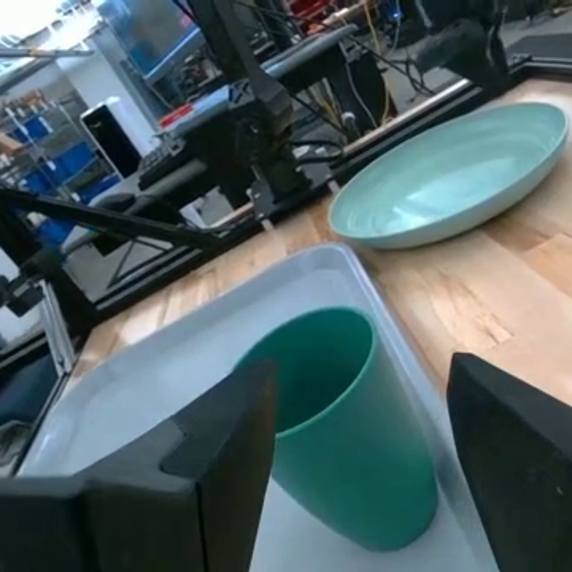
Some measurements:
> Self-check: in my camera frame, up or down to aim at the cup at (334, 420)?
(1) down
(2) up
1
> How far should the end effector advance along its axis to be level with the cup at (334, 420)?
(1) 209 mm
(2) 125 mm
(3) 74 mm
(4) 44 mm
3
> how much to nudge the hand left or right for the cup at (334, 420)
left by 3 mm
